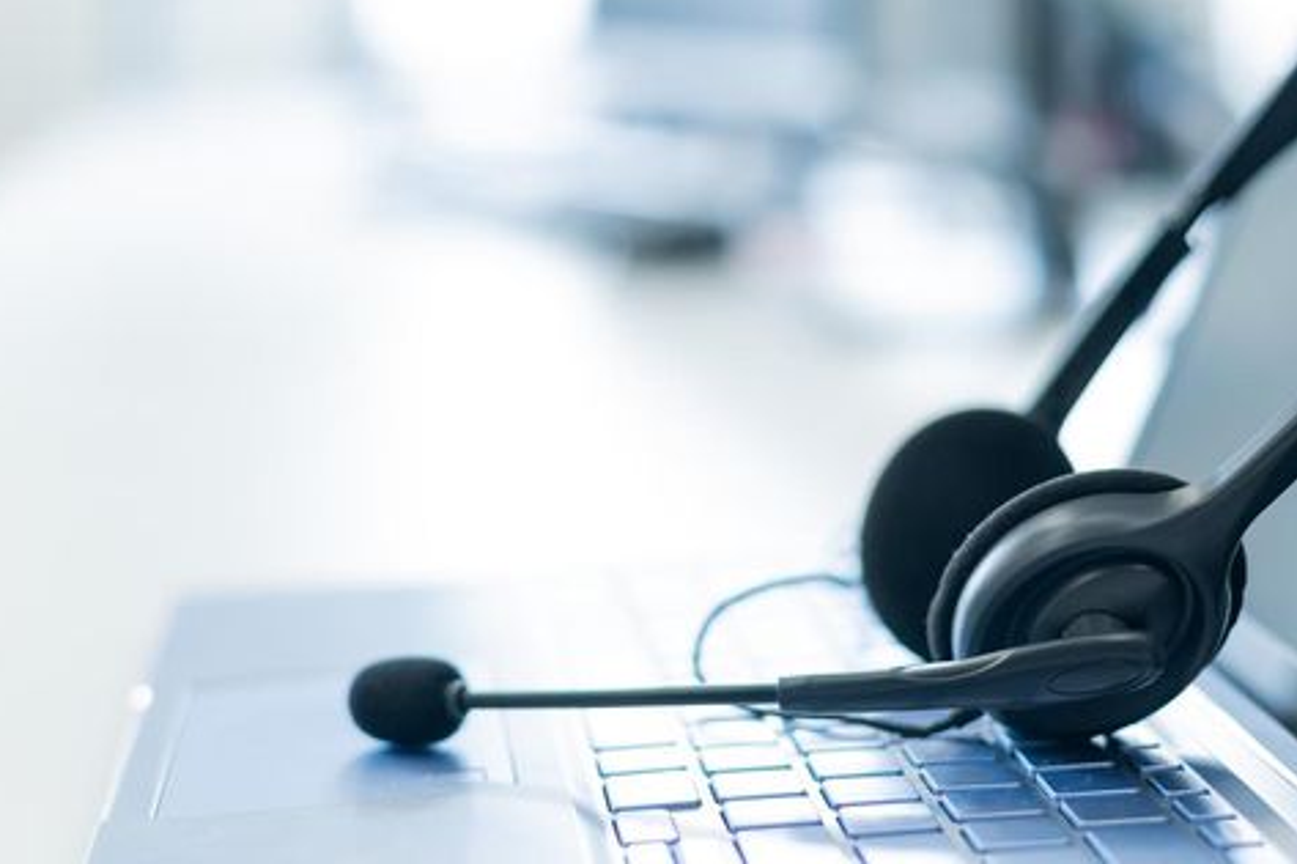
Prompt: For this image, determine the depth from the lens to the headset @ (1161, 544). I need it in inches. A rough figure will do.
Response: I'd say 20 inches.

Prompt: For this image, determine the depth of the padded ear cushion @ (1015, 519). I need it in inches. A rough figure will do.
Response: I'd say 20 inches.

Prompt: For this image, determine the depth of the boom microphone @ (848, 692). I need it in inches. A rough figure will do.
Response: I'd say 21 inches.

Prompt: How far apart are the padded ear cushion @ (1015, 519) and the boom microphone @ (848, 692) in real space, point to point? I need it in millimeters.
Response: Roughly 44 millimeters.

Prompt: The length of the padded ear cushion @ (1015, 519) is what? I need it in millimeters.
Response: I'd put the padded ear cushion @ (1015, 519) at 48 millimeters.

